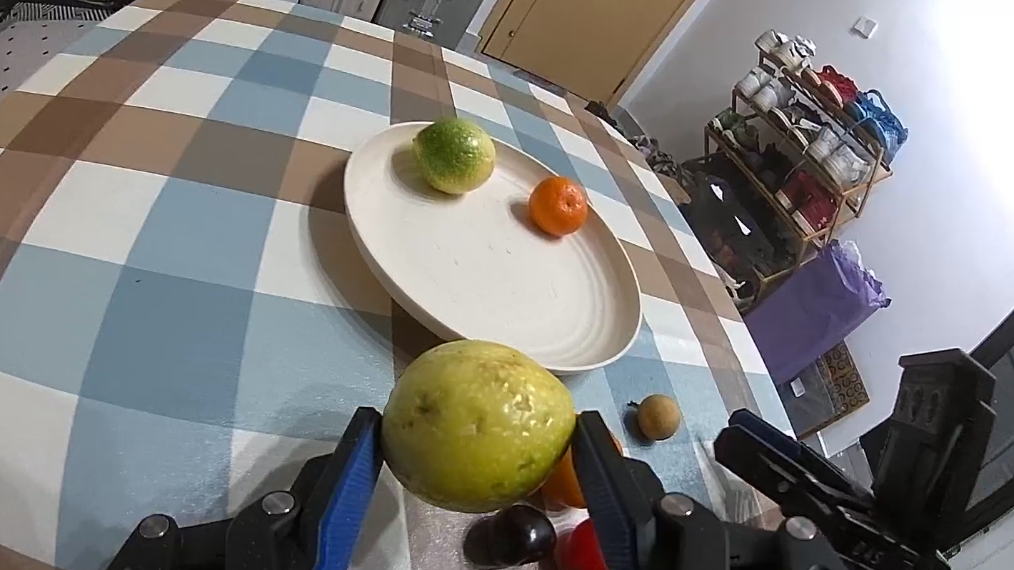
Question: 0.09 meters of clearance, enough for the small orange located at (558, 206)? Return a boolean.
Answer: True

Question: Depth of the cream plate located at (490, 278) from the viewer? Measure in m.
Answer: 0.251 meters.

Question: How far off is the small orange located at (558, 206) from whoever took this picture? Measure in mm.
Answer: 291 millimeters.

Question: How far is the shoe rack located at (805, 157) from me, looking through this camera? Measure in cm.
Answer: 112.5 centimeters.

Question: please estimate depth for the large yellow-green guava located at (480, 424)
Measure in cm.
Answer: 9.8 centimeters.

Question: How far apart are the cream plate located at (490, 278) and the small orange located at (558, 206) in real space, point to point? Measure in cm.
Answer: 8.1 centimeters.

